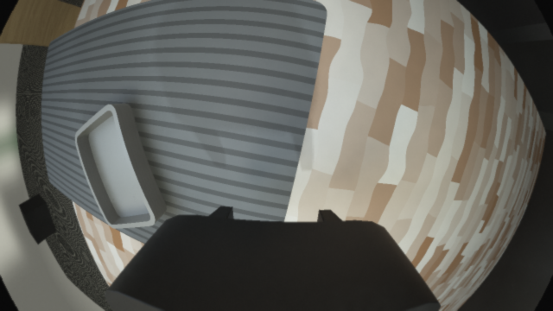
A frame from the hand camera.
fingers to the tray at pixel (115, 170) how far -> 16.3 centimetres.
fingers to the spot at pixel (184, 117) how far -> 9.6 centimetres.
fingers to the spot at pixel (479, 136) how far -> 23.6 centimetres.
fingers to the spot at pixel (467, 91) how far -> 22.0 centimetres.
